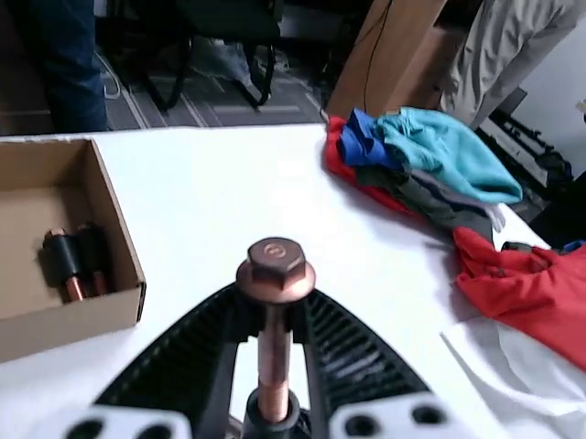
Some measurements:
Q1. depth of the box at x=114, y=229
Measure in feet. Just the number.
A1. 1.0

Q2. In terms of depth, which comes first from the camera: the copper hex-head bolt at x=275, y=265 or the surface at x=459, y=182?
A2. copper hex-head bolt at x=275, y=265

Q3. Distance of the surface at x=301, y=390 from the lens (feet)? Just the number.
A3. 1.0

